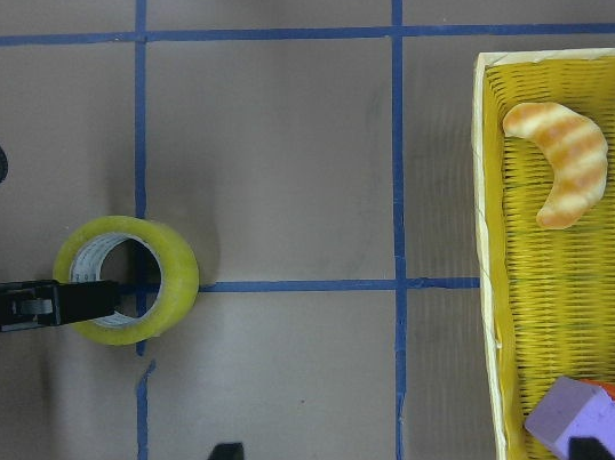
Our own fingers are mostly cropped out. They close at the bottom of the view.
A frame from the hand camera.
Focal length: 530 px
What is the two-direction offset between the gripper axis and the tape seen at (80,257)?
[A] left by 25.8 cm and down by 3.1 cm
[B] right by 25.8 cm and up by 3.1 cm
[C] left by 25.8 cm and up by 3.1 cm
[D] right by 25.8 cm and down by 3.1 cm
[C]
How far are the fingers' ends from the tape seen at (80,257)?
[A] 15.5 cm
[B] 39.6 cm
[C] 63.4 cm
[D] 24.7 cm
[B]
